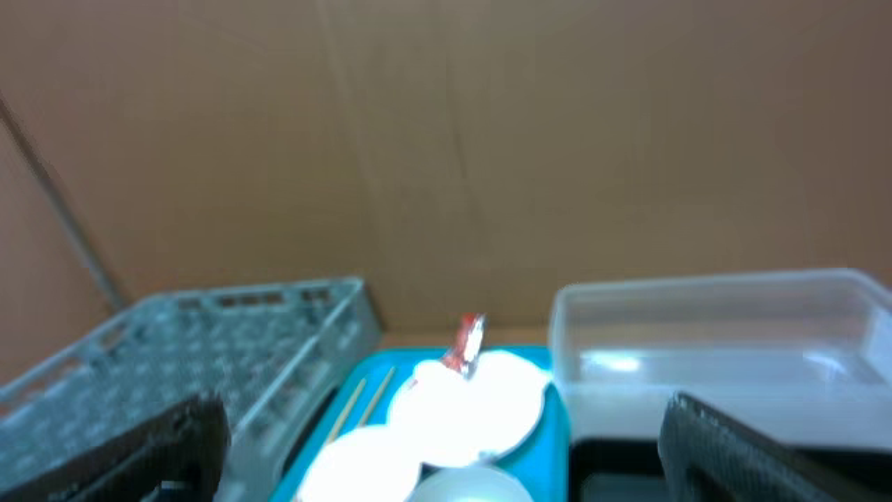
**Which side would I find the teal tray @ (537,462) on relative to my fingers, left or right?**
right

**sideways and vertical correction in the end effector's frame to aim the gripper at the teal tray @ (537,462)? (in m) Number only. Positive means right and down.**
(0.096, 0.319)

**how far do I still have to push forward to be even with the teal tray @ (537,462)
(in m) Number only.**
0.259

